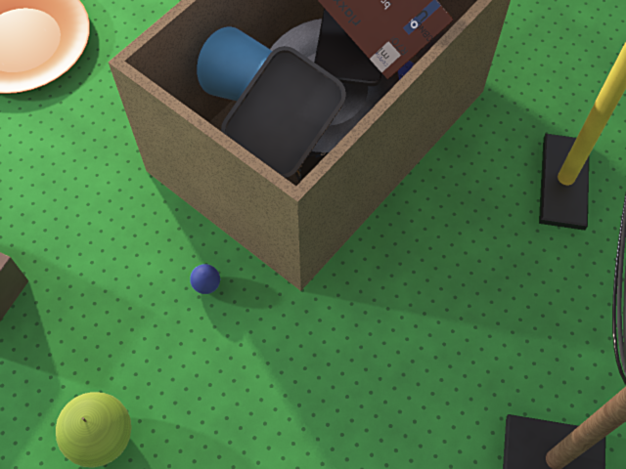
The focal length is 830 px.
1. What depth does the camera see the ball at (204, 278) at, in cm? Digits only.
95.5
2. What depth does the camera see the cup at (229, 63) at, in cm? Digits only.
92.1
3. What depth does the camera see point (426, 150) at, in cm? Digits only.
106.5
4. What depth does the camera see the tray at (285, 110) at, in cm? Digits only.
90.1
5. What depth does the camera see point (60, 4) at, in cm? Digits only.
117.1
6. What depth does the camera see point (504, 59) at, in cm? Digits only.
114.0
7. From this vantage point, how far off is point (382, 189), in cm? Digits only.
100.5
